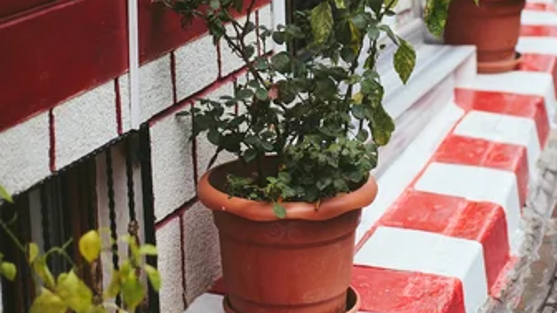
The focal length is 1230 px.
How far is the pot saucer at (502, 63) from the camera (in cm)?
659.0
